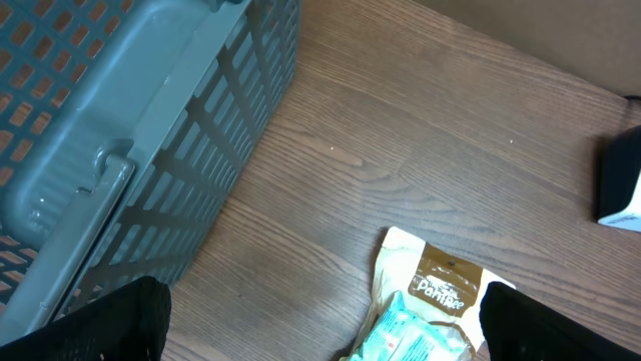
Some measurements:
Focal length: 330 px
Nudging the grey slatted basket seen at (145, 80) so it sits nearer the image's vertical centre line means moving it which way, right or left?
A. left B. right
B
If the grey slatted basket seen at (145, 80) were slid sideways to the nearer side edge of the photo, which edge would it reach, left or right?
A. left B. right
A
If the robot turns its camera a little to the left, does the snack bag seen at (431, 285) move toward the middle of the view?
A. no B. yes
A
